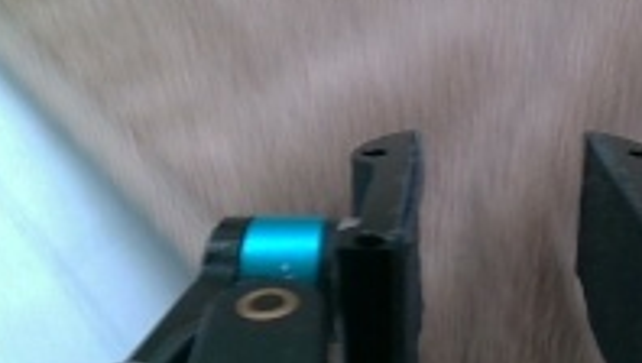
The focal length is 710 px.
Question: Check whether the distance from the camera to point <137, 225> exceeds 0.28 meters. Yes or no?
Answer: no

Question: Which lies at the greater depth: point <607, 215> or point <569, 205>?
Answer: point <569, 205>

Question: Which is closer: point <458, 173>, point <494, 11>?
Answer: point <458, 173>

